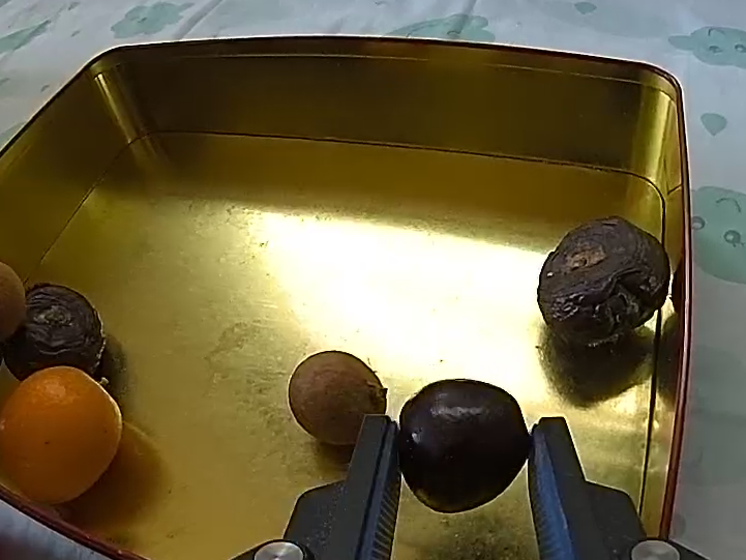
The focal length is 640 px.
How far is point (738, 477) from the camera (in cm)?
15.4
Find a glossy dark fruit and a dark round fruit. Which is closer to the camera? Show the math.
Glossy dark fruit: pixel (460, 428), depth ≈ 11.2 cm
Dark round fruit: pixel (604, 277), depth ≈ 16.2 cm
Compare the depths: 11.2 < 16.2
Closer to the camera: glossy dark fruit
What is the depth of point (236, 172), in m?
0.247
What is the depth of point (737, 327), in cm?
18.5
